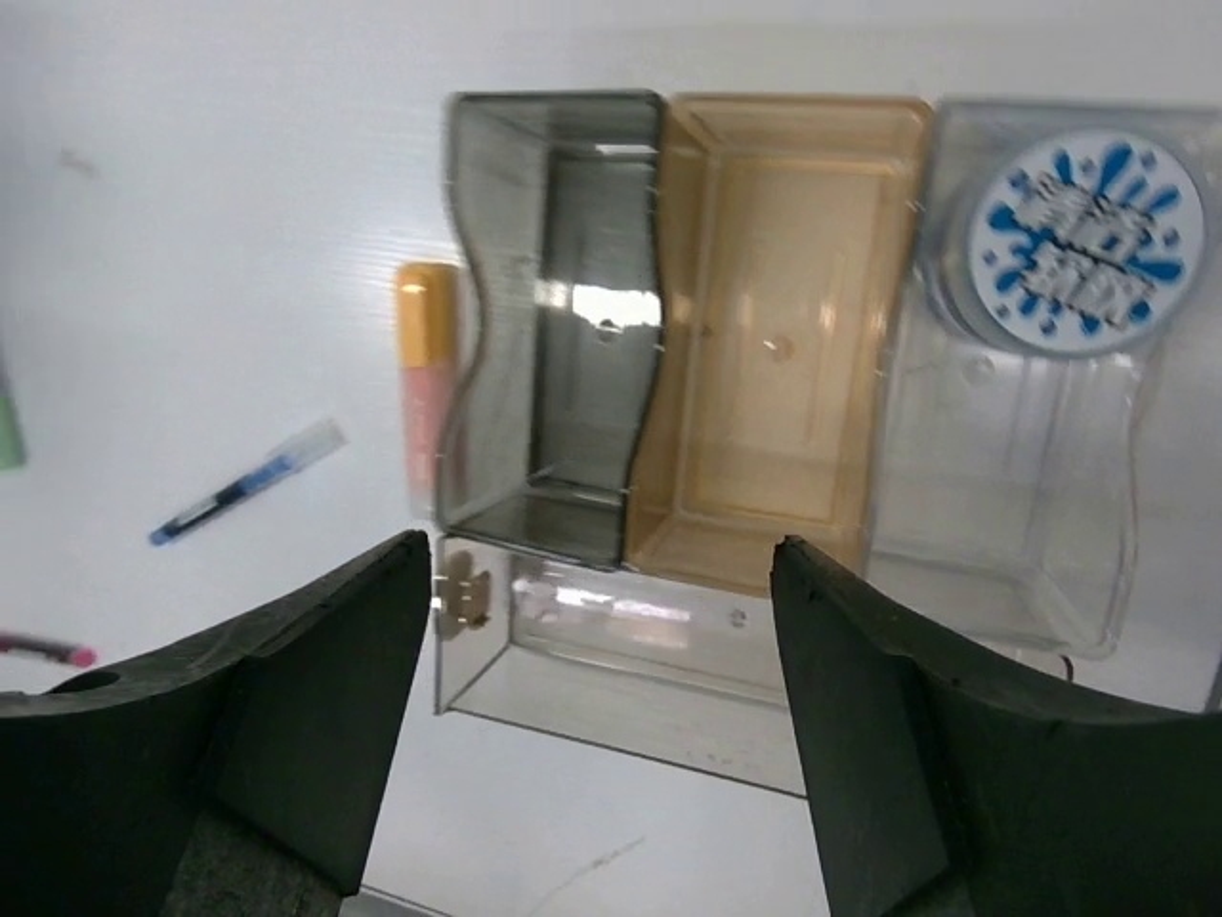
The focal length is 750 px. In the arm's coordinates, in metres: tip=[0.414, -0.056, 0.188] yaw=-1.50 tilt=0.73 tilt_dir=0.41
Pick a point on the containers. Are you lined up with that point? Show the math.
Containers: at (554, 106)
Where the gripper would land if it went straight down: (734, 425)
Gap right in the image ≈ -0.054 m
Gap up in the image ≈ 0.114 m
Image right, in the arm's axes = (cos(yaw), sin(yaw)) = (cos(-1.50), sin(-1.50)) = (0.071, -0.997)
Image up, in the arm's axes = (-sin(yaw), cos(yaw)) = (0.997, 0.071)
Move = gap right × image right + gap up × image up = -0.054 × (0.071, -0.997) + 0.114 × (0.997, 0.071) = (0.110, 0.062) m
Target = tip + move = (0.414, -0.056) + (0.110, 0.062) = (0.524, 0.006) m
Length of the move = √(0.110² + 0.062²) = 0.126 m
Lined up (within 0.02 m)? 0.126 ≥ 0.02, so no
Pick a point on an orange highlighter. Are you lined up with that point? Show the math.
Orange highlighter: at (426, 373)
Where the gripper would land if it went straight down: (734, 425)
Gap right in the image ≈ -0.136 m
Gap up in the image ≈ 0.019 m
Image right, in the arm's axes = (cos(yaw), sin(yaw)) = (cos(-1.50), sin(-1.50)) = (0.071, -0.997)
Image up, in the arm's axes = (-sin(yaw), cos(yaw)) = (0.997, 0.071)
Move = gap right × image right + gap up × image up = -0.136 × (0.071, -0.997) + 0.019 × (0.997, 0.071) = (0.009, 0.137) m
Target = tip + move = (0.414, -0.056) + (0.009, 0.137) = (0.423, 0.081) m
Length of the move = √(0.009² + 0.137²) = 0.137 m
Lined up (within 0.02 m)? 0.137 ≥ 0.02, so no
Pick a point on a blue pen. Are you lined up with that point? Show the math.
Blue pen: at (249, 484)
Where the gripper would land if it went straight down: (734, 425)
Gap right in the image ≈ -0.253 m
Gap up in the image ≈ -0.043 m
Image right, in the arm's axes = (cos(yaw), sin(yaw)) = (cos(-1.50), sin(-1.50)) = (0.071, -0.997)
Image up, in the arm's axes = (-sin(yaw), cos(yaw)) = (0.997, 0.071)
Move = gap right × image right + gap up × image up = -0.253 × (0.071, -0.997) + (-0.043) × (0.997, 0.071) = (-0.061, 0.249) m
Target = tip + move = (0.414, -0.056) + (-0.061, 0.249) = (0.353, 0.193) m
Length of the move = √((-0.061)² + 0.249²) = 0.256 m
Lined up (within 0.02 m)? 0.256 ≥ 0.02, so no
